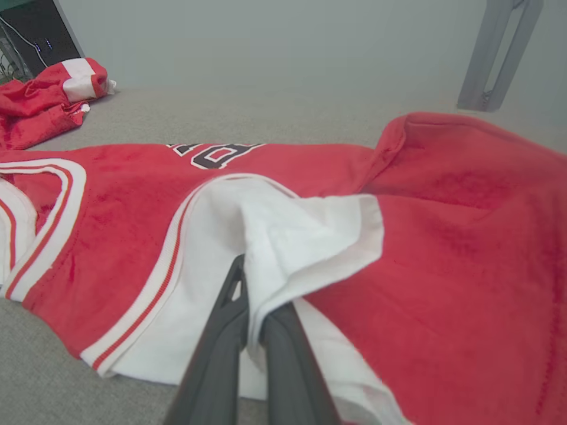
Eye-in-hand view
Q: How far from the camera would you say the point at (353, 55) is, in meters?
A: Roughly 0.544 meters.
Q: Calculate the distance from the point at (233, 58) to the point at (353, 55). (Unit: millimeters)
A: approx 250 millimeters
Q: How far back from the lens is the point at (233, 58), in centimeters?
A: It's roughly 63.1 centimeters from the lens.
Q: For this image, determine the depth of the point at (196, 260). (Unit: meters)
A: It's roughly 0.122 meters from the lens.
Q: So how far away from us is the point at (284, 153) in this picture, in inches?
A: The depth is 7.6 inches.
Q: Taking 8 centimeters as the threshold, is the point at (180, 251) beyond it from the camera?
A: Yes
